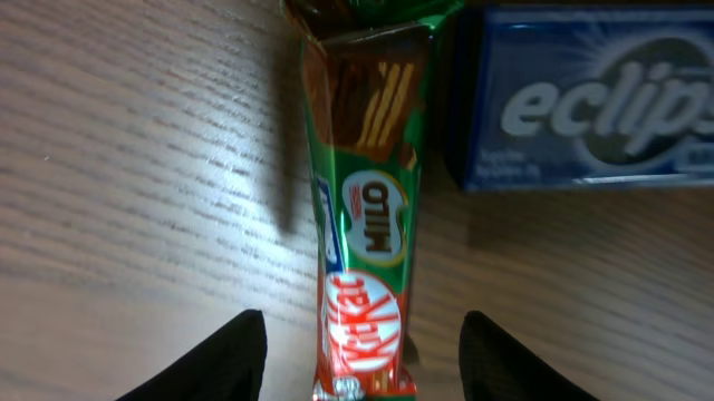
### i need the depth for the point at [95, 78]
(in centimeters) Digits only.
9

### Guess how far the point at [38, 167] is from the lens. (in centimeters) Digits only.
10

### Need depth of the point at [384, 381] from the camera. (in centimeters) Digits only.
12

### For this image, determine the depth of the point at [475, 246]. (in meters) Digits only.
0.12

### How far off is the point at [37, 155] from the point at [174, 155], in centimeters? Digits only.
4

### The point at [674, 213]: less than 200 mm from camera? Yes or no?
Yes.

